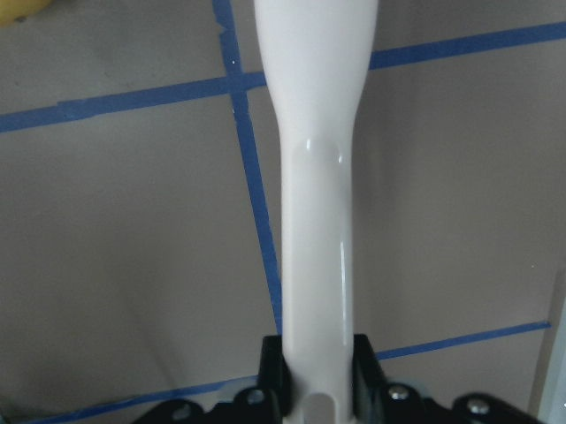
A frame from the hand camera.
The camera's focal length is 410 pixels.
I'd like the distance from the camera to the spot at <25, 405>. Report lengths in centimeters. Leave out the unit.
33.7
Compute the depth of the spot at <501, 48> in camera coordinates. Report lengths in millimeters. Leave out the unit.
248
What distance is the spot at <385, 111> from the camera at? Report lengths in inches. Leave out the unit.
10.2
